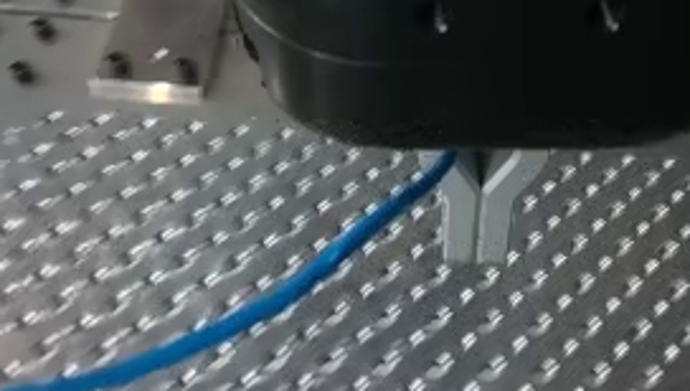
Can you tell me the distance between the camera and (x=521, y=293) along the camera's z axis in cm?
30.4

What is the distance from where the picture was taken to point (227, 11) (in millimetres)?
403

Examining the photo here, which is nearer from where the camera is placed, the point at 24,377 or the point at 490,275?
the point at 24,377

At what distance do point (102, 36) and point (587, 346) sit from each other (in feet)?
0.881

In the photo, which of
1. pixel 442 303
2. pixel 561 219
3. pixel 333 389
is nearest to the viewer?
pixel 333 389

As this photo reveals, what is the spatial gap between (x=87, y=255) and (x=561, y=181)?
0.202 m

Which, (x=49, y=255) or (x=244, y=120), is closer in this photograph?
(x=49, y=255)

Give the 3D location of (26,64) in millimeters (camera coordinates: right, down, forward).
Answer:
(-144, -59, 369)

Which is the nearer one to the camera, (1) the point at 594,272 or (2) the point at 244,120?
(1) the point at 594,272

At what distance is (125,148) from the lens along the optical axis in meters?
0.344

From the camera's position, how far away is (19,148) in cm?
34.2

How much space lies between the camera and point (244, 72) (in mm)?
378

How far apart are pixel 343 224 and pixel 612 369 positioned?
121 millimetres

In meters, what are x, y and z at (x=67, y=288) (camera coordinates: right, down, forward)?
(-0.103, 0.035, 0.299)

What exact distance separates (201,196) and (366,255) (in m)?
0.074

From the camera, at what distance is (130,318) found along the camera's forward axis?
0.957 feet

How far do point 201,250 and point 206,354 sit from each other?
46 millimetres

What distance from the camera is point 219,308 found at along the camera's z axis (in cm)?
29.6

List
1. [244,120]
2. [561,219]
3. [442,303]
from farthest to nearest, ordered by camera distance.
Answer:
1. [244,120]
2. [561,219]
3. [442,303]

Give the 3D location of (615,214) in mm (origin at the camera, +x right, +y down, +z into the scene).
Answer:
(120, 8, 334)

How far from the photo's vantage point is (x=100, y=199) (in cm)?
32.6

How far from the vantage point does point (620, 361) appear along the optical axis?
0.939 ft

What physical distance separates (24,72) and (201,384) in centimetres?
17.7
